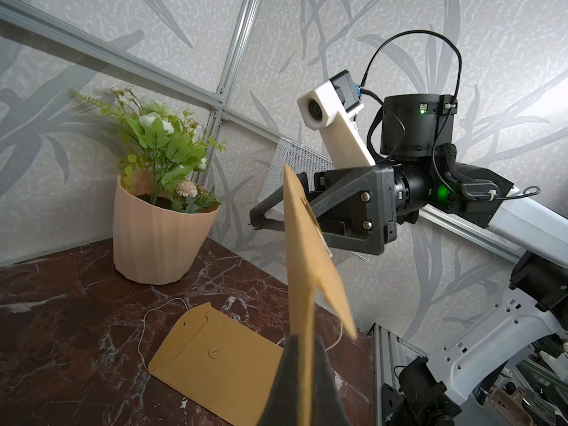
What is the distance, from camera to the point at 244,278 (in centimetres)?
69.4

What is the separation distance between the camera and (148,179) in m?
0.544

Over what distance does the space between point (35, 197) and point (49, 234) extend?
8.6cm

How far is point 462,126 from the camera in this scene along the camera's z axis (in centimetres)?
58.1

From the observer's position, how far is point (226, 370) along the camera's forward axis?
17.20 inches

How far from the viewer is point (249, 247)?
0.856m

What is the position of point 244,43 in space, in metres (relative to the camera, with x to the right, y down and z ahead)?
(-0.116, -0.486, 0.740)

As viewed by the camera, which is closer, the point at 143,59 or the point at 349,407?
the point at 349,407

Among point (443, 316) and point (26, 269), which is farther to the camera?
point (443, 316)

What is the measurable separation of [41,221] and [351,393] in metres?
0.707

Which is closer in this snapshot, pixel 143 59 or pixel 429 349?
pixel 143 59

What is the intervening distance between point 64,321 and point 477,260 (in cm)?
90.3

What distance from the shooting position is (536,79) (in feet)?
1.678

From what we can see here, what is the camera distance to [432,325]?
675 millimetres

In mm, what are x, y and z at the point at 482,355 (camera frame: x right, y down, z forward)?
(318, 214, 355)

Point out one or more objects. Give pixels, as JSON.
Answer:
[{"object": "bag", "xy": [303, 258]}]

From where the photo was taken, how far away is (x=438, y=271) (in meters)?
0.647

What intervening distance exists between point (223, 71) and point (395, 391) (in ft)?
3.043
